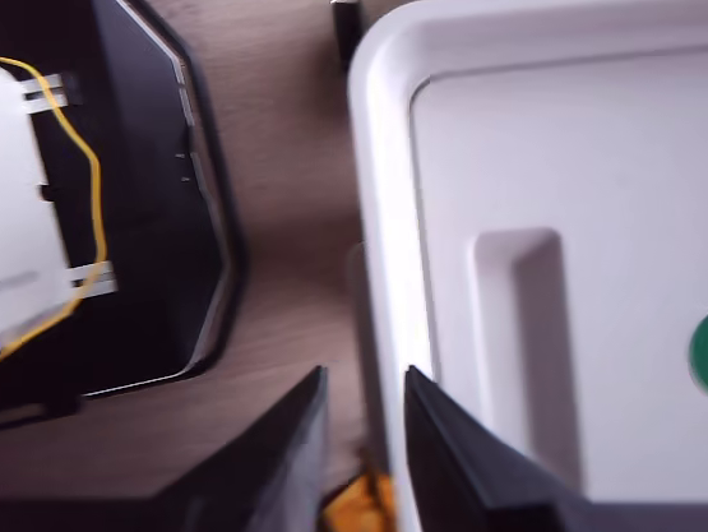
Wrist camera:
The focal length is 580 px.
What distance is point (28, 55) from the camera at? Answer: 28.4in
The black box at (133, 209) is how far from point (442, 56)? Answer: 24.5in
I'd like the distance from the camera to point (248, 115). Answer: 33.3in
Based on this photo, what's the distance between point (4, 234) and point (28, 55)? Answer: 9.8in
